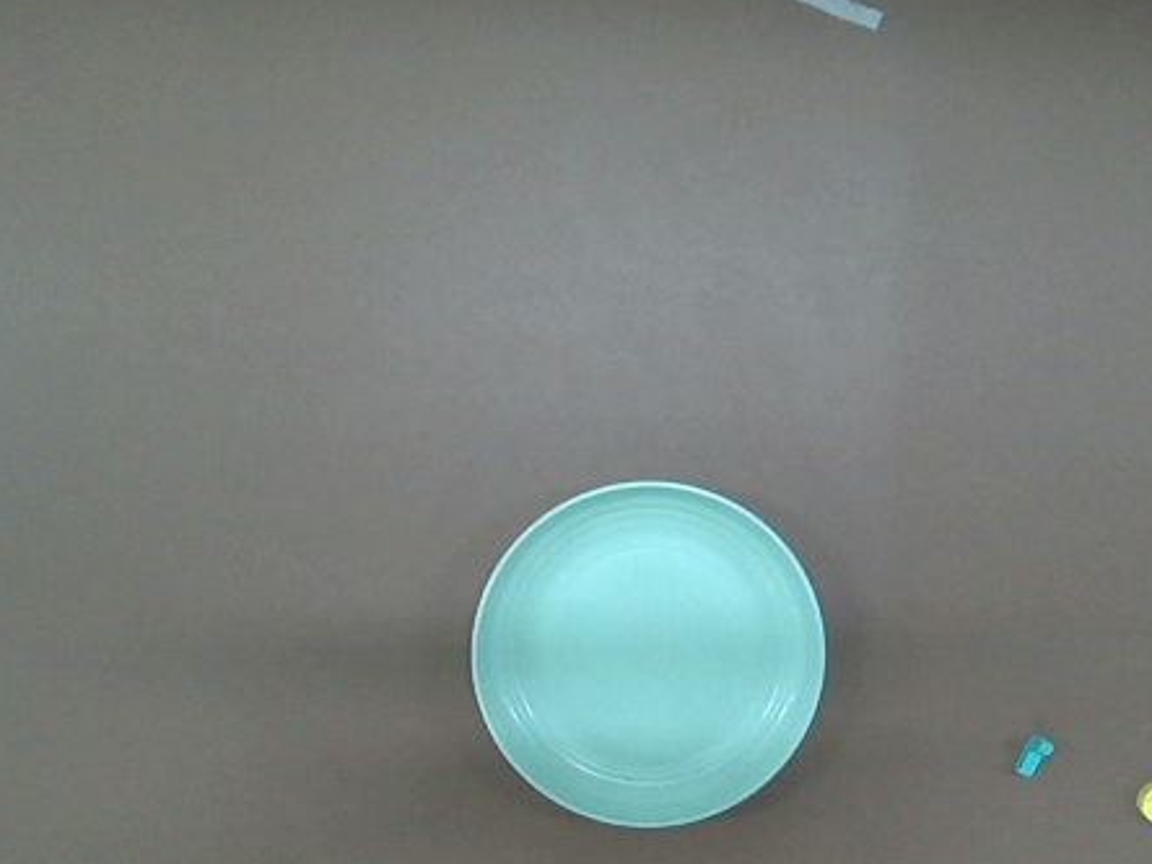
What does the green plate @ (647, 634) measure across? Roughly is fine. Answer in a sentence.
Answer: The width of the green plate @ (647, 634) is 0.20 metres.
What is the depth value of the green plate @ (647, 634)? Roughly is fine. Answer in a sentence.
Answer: Measured from the camera, the green plate @ (647, 634) is 0.59 metres away.
